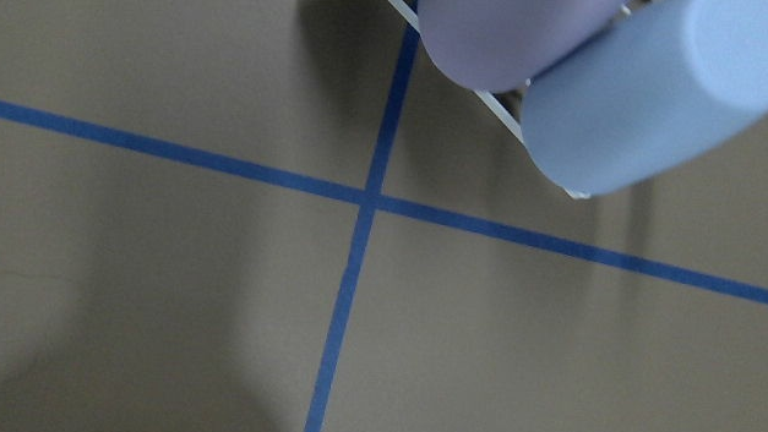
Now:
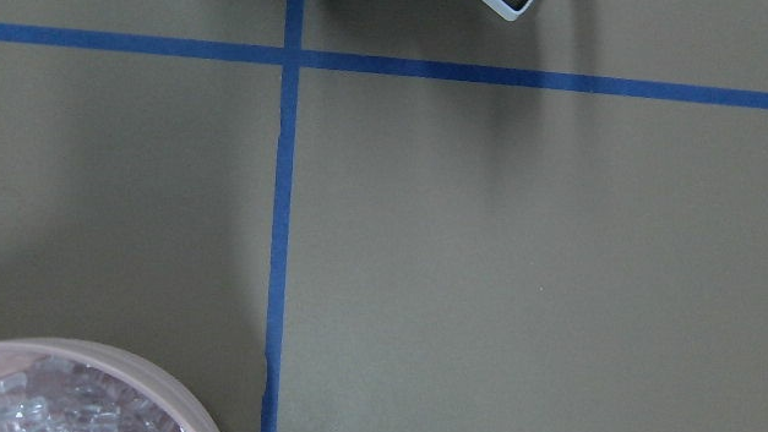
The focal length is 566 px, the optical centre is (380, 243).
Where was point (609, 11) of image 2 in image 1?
[663, 202]
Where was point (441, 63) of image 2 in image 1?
[506, 225]
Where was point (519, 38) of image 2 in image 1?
[580, 215]
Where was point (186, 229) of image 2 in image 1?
[240, 345]
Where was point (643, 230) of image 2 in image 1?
[666, 405]
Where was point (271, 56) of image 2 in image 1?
[351, 196]
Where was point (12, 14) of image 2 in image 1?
[111, 117]
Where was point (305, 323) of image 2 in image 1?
out of view
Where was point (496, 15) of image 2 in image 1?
[562, 191]
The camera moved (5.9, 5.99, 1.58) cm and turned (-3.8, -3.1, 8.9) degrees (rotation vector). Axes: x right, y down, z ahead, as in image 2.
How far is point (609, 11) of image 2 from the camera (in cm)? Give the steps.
Match in image 1: (663, 202)
Lens distortion: small
Corrected for the turn = (663, 202) rotated by (3.8, 3.1, -8.9) degrees = (692, 115)
Shift in y = 115 − 11 = 104 px
Pixels from centre = 115 − 243 = -128 px
Depth = (focal length × move down − pixels from centre × move ahead) ÷ shift = (566 × 5.99 − (-128) × 1.58) ÷ 104 = (3390.34 − (-202.24)) ÷ 104 = 3592.58 ÷ 104 = 34.5 cm
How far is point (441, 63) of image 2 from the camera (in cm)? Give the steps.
Match in image 1: (506, 225)
Lens distortion: small
Corrected for the turn = (506, 225) rotated by (3.8, 3.1, -8.9) degrees = (532, 165)
Shift in y = 165 − 63 = 102 px
Pixels from centre = 165 − 243 = -78 px
Depth = (focal length × move down − pixels from centre × move ahead) ÷ shift = (566 × 5.99 − (-78) × 1.58) ÷ 102 = (3390.34 − (-123.24)) ÷ 102 = 3513.58 ÷ 102 = 34.4 cm
